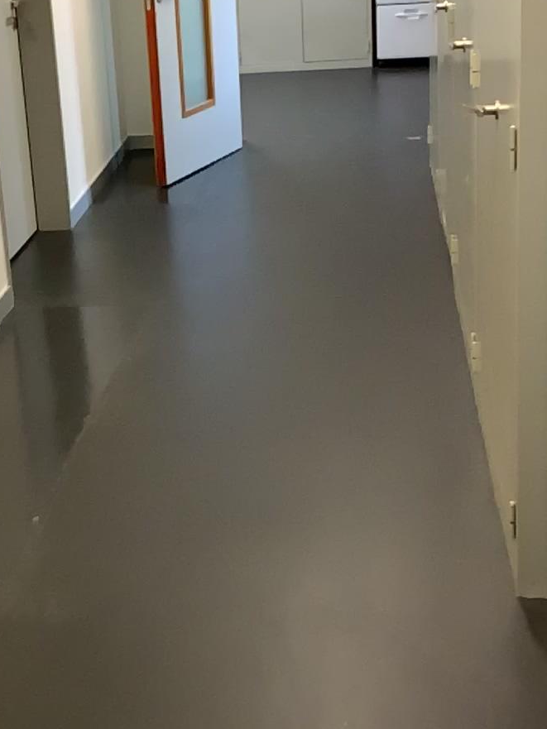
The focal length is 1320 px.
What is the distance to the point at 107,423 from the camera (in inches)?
150

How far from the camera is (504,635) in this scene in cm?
274

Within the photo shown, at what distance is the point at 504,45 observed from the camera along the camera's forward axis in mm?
2870

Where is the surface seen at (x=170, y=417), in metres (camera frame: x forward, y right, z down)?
(3.84, -0.30, 0.15)

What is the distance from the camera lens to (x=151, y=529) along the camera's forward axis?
321cm

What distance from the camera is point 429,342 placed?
14.2 feet

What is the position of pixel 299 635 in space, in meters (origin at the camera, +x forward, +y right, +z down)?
(2.76, 0.05, 0.55)

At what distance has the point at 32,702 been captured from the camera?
2564mm

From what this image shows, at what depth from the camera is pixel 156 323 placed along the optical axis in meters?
4.60

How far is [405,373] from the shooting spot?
407 centimetres

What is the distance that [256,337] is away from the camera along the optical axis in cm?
444
